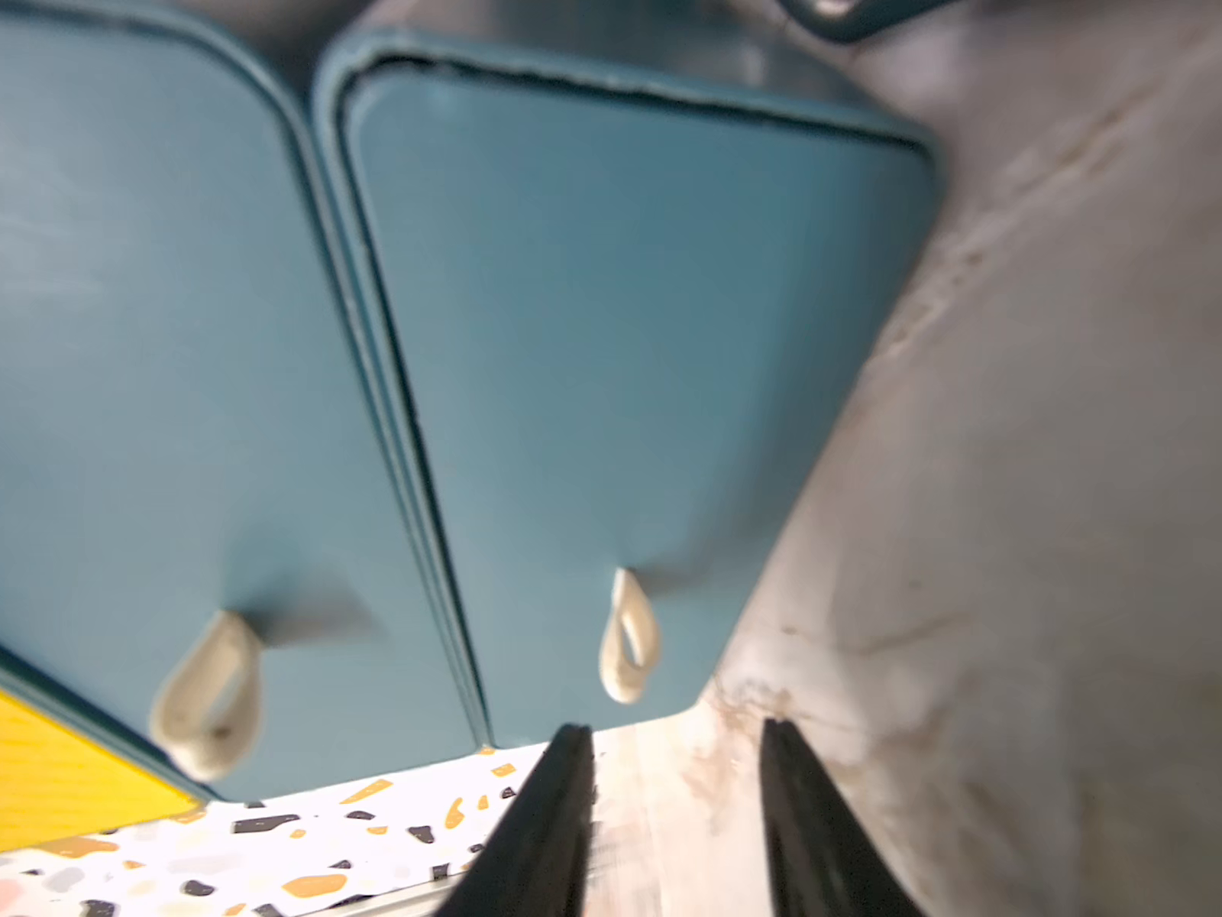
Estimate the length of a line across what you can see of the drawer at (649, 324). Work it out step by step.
Physical span: about 7.5 cm
Opposite edges: (408, 392), (920, 248)
Span in pixels = sqrt((920 - 408)^2 + (392 - 248)^2) = 532 px
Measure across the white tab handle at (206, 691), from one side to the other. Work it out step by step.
Physical span: about 1.7 cm
Opposite edges: (176, 668), (259, 730)
Span in pixels = sqrt((259 - 176)^2 + (730 - 668)^2) = 104 px
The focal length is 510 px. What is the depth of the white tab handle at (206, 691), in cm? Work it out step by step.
Depth = focal length * physical span / span in pixels = 510 * 1.7 / 104 = 8.3 cm
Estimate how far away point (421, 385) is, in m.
0.070
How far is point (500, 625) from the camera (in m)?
0.118
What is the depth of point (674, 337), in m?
0.074
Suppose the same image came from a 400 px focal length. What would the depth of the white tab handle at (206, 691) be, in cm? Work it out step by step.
Depth = focal length * physical span / span in pixels = 400 * 1.7 / 104 = 6.5 cm
